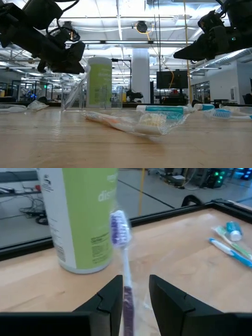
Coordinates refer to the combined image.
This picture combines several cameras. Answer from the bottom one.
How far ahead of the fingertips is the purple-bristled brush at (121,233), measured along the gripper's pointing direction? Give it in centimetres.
I'd say 2.0cm.
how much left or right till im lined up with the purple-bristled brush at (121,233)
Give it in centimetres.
From here, 1.0cm to the left.
